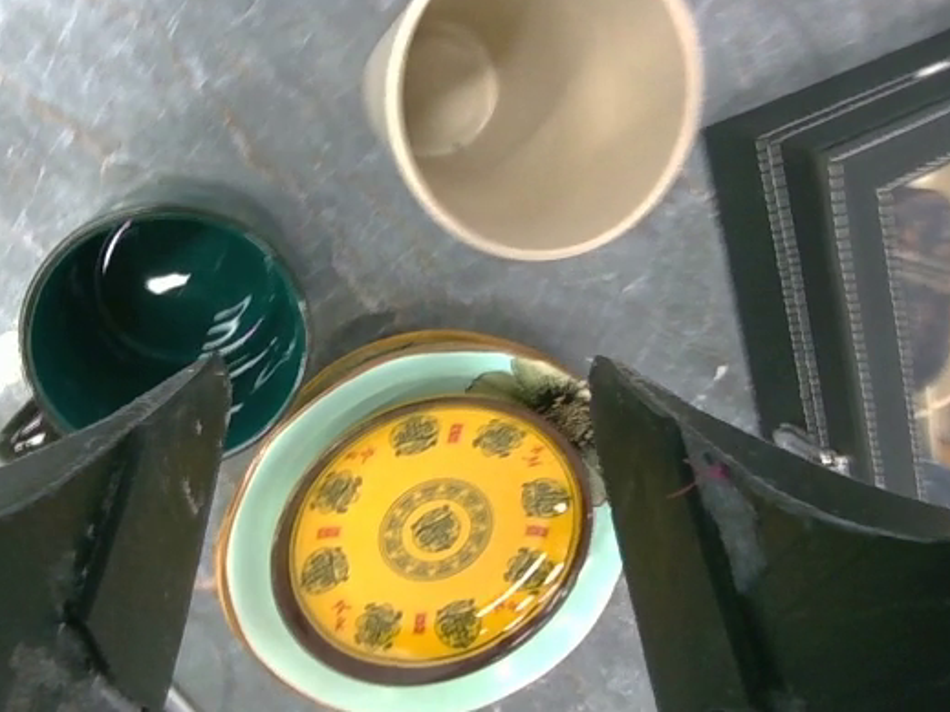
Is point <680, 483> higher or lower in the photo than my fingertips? Point <680, 483> is lower in the photo.
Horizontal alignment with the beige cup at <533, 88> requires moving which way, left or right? I'd say right.
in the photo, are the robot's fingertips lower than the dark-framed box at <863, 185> Yes.
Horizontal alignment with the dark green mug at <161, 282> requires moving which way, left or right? I'd say left.
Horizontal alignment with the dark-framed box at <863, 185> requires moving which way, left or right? I'd say right.
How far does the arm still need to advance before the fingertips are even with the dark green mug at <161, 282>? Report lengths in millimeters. Close to 109 millimeters.
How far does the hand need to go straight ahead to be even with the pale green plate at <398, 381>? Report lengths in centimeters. Approx. 8.2 centimeters.
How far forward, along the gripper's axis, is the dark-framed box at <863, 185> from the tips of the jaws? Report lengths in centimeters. About 12.4 centimeters.
